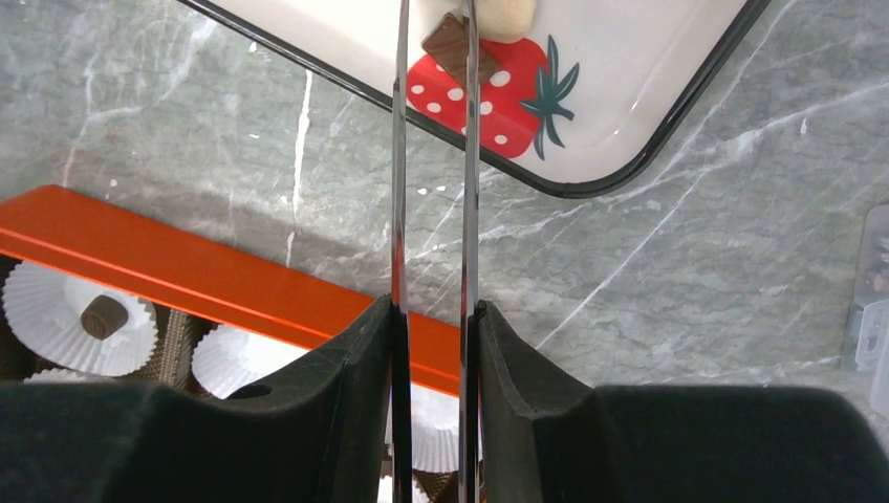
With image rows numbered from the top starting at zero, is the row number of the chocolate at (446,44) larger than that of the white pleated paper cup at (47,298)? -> no
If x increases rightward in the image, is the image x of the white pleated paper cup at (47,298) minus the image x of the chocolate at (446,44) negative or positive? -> negative
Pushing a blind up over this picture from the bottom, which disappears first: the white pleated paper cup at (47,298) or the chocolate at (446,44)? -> the white pleated paper cup
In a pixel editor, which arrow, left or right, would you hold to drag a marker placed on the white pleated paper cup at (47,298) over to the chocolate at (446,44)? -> right
